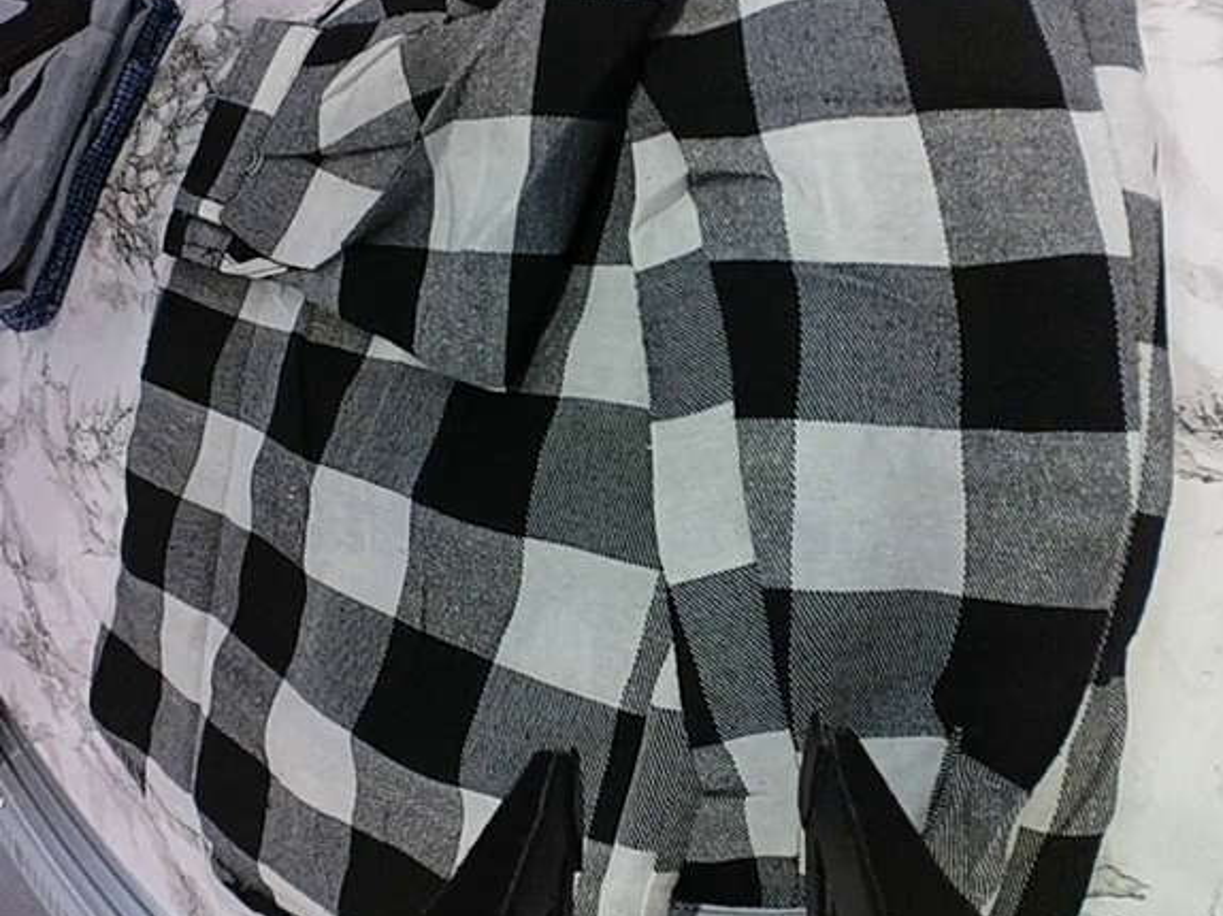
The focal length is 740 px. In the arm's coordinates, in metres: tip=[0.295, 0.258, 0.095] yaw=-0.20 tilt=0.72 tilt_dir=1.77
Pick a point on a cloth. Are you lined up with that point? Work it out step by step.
Cloth: pixel (655, 373)
Going straight down, the gripper lands at: (764, 697)
Gap right in the picture: about -0.026 m
Gap up in the picture: about 0.076 m
Picture right, in the arm's axes = (cos(yaw), sin(yaw)) = (cos(-0.20), sin(-0.20)) = (0.980, -0.199)
Picture up, in the arm's axes = (-sin(yaw), cos(yaw)) = (0.199, 0.980)
Move = gap right * picture right + gap up * picture up = -0.026 * (0.980, -0.199) + 0.076 * (0.199, 0.980) = (-0.010, 0.080) m
Goal = tip + move = (0.295, 0.258) + (-0.010, 0.080) = (0.285, 0.338) m
Distance to move = sqrt((-0.010)^2 + 0.080^2) = 0.081 m
Lined up (within 0.02 m)? 0.081 >= 0.02, so no
